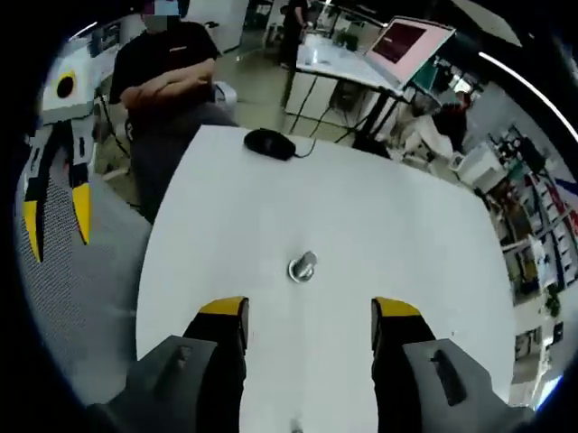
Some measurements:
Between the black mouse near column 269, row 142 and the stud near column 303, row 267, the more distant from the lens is the black mouse.
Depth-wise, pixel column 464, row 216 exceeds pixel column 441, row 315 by 22 centimetres.
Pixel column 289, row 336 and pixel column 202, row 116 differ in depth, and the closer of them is pixel column 289, row 336.
